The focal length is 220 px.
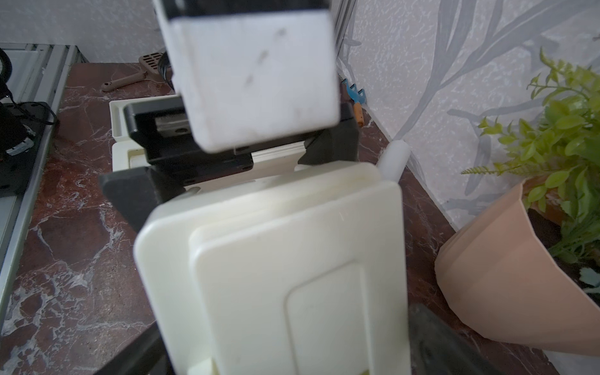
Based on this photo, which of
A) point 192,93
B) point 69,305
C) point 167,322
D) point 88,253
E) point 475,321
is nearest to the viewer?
point 192,93

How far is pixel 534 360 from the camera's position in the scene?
34.9 centimetres

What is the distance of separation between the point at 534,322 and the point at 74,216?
2.066 ft

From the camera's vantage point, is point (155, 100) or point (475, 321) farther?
point (475, 321)

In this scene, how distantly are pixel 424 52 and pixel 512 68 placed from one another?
0.580 ft

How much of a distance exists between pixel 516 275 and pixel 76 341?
0.522 meters

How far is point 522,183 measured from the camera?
0.284 meters

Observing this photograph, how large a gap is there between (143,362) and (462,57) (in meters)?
0.598

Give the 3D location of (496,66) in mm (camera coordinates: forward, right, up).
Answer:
(392, 349, 200)

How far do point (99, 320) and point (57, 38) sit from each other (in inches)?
25.40

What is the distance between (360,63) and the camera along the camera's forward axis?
0.685 metres

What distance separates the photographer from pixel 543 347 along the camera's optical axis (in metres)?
0.279

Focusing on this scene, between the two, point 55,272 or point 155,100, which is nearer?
point 155,100

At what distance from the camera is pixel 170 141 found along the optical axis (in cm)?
10.8

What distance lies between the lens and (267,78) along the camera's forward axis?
0.041 metres

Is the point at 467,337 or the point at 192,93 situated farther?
the point at 467,337

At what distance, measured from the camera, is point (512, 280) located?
0.260 metres

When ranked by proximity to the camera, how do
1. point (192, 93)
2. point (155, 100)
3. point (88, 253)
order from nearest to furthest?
point (192, 93)
point (155, 100)
point (88, 253)

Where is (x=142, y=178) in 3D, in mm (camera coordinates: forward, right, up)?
(93, -68, 4)

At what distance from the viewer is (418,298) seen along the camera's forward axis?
0.366 m

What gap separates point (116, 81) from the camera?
0.480 meters

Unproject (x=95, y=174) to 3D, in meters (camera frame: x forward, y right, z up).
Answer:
(0.366, -0.354, 0.021)
